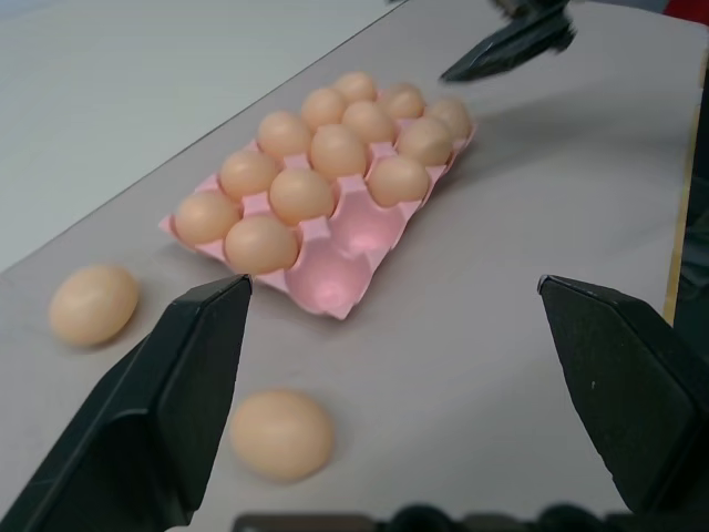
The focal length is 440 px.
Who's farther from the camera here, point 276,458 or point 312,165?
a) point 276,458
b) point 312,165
b
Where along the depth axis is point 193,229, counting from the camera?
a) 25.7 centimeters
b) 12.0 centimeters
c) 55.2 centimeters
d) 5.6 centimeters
a
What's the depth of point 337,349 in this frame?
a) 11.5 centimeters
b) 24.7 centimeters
b
